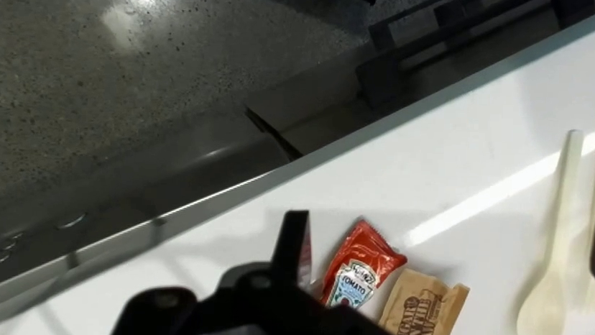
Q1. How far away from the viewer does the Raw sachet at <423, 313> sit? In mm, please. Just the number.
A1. 324

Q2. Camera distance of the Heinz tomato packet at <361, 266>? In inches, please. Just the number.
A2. 12.3

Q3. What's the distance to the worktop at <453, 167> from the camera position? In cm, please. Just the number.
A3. 31.8

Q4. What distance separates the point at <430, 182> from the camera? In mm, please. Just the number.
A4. 317

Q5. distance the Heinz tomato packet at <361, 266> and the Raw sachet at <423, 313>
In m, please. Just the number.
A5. 0.053

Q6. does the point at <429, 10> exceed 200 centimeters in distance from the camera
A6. no

